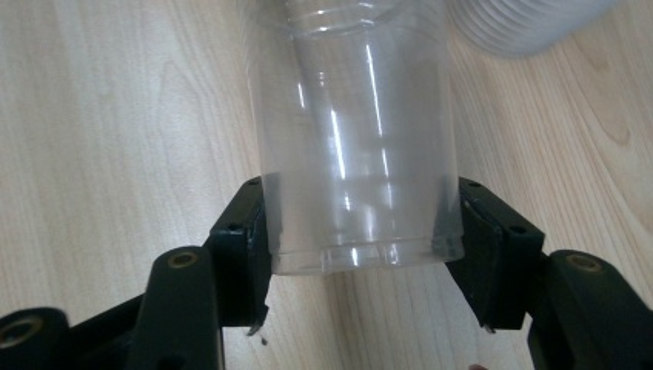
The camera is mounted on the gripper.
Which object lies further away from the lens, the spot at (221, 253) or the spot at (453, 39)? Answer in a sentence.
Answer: I'd go with the spot at (453, 39).
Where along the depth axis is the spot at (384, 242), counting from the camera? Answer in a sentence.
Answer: The camera is 7.7 cm from the spot at (384, 242).
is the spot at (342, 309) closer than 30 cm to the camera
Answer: Yes
